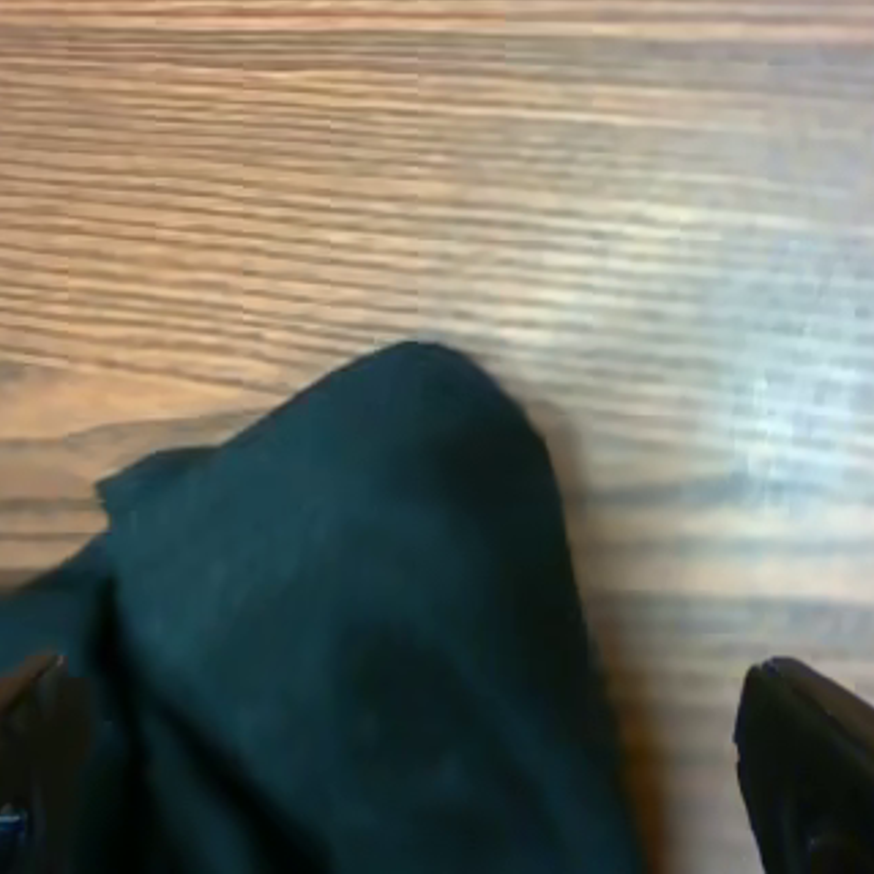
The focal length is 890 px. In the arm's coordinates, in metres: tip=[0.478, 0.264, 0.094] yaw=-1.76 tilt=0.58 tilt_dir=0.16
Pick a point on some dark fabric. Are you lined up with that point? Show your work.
Dark fabric: pixel (383, 637)
Going straight down, the gripper lands at: (499, 602)
Gap right in the image ~ -0.023 m
Gap up in the image ~ -0.007 m
Image right, in the arm's axes = (cos(yaw), sin(yaw)) = (cos(-1.76), sin(-1.76)) = (-0.188, -0.982)
Image up, in the arm's axes = (-sin(yaw), cos(yaw)) = (0.982, -0.188)
Move = gap right * image right + gap up * image up = -0.023 * (-0.188, -0.982) + (-0.007) * (0.982, -0.188) = (-0.003, 0.024) m
Goal = tip + move = (0.478, 0.264) + (-0.003, 0.024) = (0.475, 0.288) m
Length of the move = sqrt((-0.003)**2 + 0.024**2) = 0.024 m
Lined up (within 0.02 m)? 0.024 >= 0.02, so no
